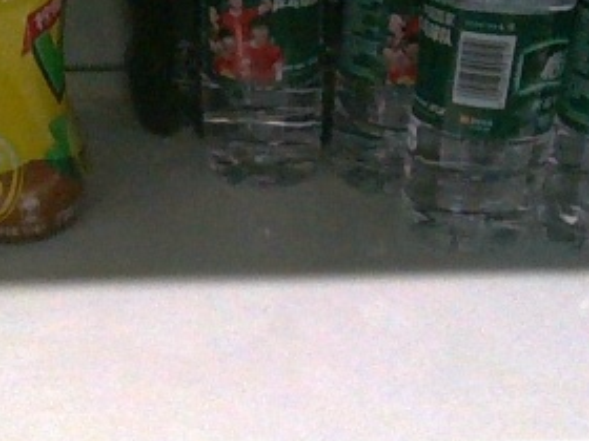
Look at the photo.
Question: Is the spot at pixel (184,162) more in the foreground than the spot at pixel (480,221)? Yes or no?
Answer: No

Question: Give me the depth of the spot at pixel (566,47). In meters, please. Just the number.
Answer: 0.367

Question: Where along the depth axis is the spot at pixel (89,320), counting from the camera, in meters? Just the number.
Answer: 0.350

